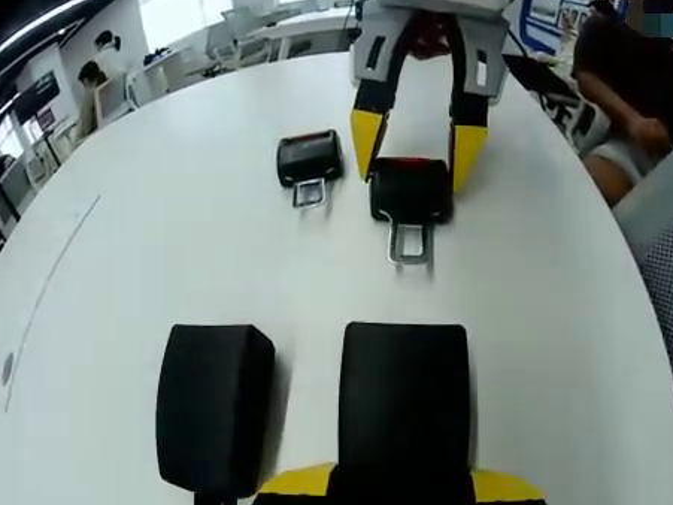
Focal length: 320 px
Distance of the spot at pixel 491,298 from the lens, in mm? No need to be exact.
155

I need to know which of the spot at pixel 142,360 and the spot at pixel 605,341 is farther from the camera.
spot at pixel 142,360

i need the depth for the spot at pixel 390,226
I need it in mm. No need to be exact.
199

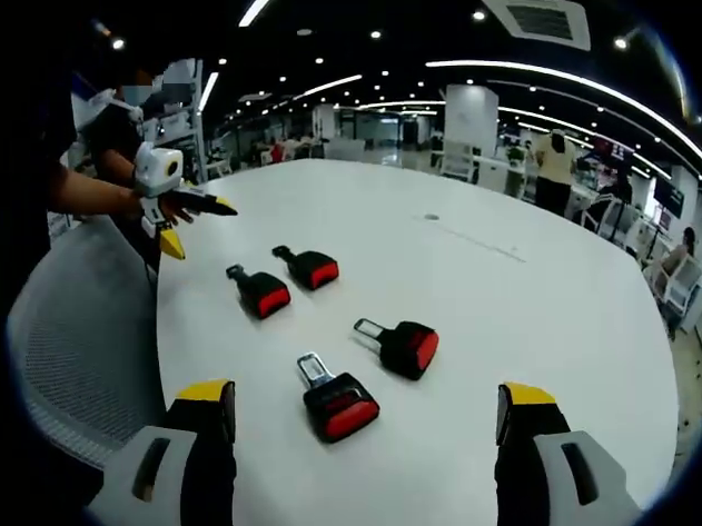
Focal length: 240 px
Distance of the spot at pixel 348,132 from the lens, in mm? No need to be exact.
5993

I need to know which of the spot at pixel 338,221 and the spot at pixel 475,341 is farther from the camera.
spot at pixel 338,221

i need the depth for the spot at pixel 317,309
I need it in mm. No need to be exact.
293

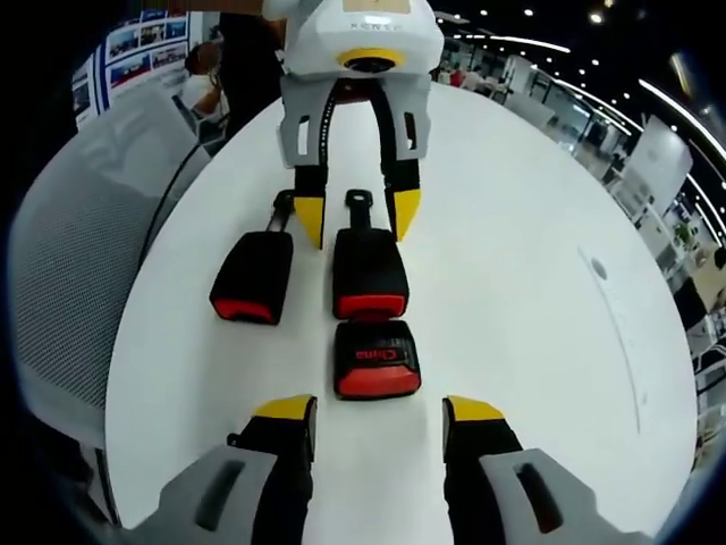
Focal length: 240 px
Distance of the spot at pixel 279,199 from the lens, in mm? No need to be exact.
237

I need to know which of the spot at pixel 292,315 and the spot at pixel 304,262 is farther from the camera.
spot at pixel 304,262

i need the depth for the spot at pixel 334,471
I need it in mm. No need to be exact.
115

